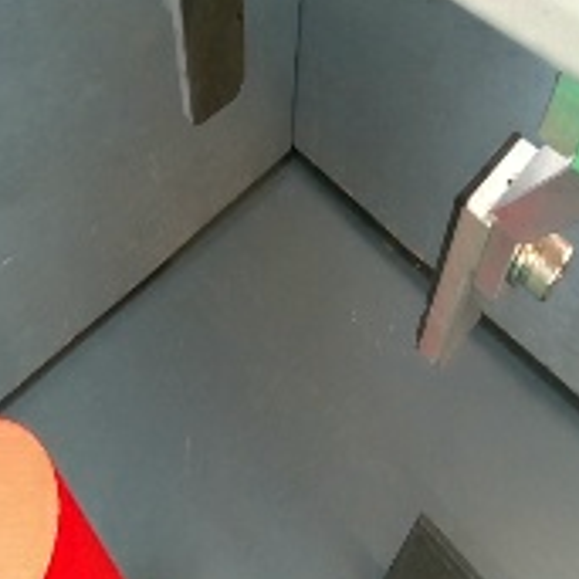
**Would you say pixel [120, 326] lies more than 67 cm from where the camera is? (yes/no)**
no

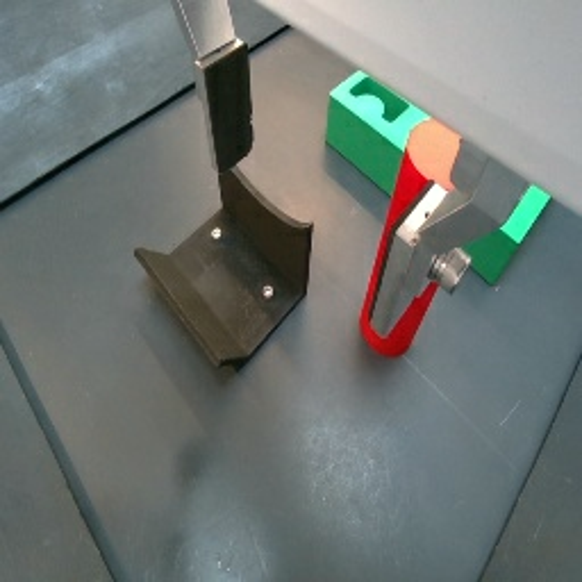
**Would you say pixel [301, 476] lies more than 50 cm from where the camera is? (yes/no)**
no

